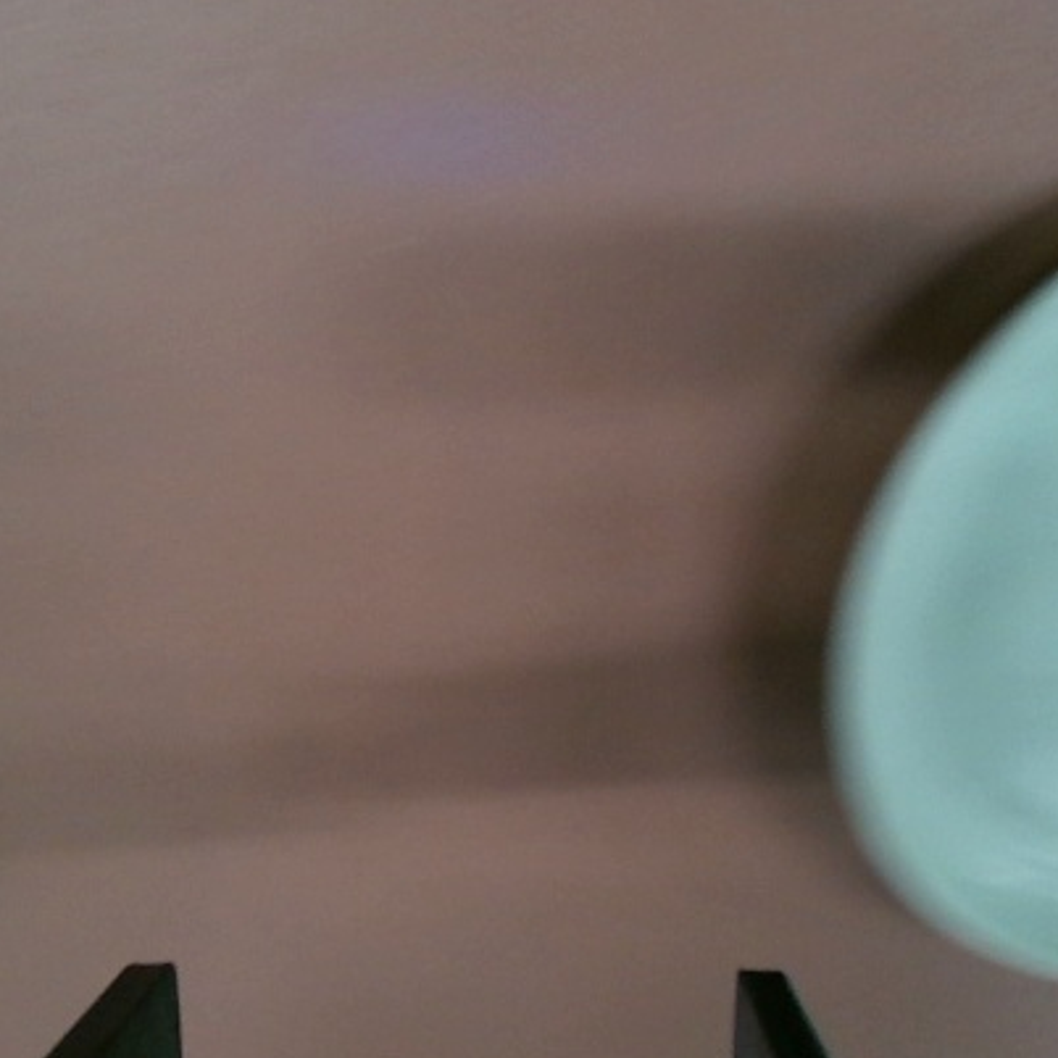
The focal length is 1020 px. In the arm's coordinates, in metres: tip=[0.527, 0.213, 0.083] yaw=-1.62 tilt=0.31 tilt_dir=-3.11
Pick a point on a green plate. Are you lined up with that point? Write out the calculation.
Green plate: at (1001, 785)
Spot straight below the gripper: (473, 725)
Error right in the image ≈ 0.128 m
Error up in the image ≈ -0.016 m
Image right, in the arm's axes = (cos(yaw), sin(yaw)) = (cos(-1.62), sin(-1.62)) = (-0.049, -0.999)
Image up, in the arm's axes = (-sin(yaw), cos(yaw)) = (0.999, -0.049)
Move = error right × image right + error up × image up = 0.128 × (-0.049, -0.999) + (-0.016) × (0.999, -0.049) = (-0.022, -0.127) m
Target = tip + move = (0.527, 0.213) + (-0.022, -0.127) = (0.505, 0.086) m
Distance to move = √((-0.022)² + (-0.127)²) = 0.129 m
Lined up (within 0.02 m)? 0.129 ≥ 0.02, so no
